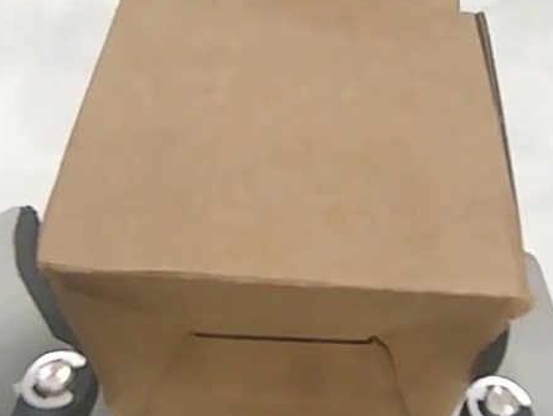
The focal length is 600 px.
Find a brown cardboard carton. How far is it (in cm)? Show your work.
Pixel: (279, 232)
Edges: (54, 186), (517, 221)
Span in pixels = sqrt((517 - 54)^2 + (221 - 186)^2) = 464 px
Physical span: about 7.8 cm
Depth = focal length * physical span / span in pixels = 600 * 7.8 / 464 = 10.1 cm
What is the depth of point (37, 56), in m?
0.239
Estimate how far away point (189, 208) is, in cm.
9.8
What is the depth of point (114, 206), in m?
0.098
